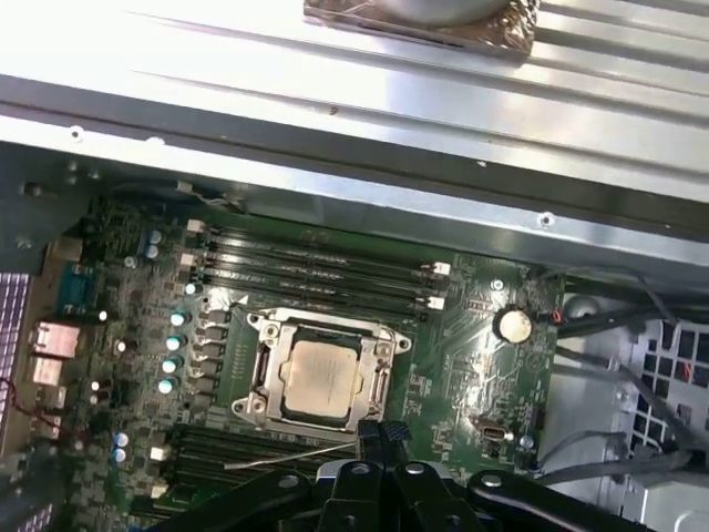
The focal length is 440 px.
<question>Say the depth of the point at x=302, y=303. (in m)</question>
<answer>about 0.277 meters</answer>
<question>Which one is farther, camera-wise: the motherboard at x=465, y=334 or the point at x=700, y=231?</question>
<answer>the motherboard at x=465, y=334</answer>
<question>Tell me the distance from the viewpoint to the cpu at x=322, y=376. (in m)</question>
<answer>about 0.269 meters</answer>
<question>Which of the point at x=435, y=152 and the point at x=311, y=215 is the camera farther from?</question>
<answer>the point at x=311, y=215</answer>
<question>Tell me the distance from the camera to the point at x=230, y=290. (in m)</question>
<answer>about 0.276 meters</answer>
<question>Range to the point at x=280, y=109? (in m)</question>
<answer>about 0.306 meters</answer>
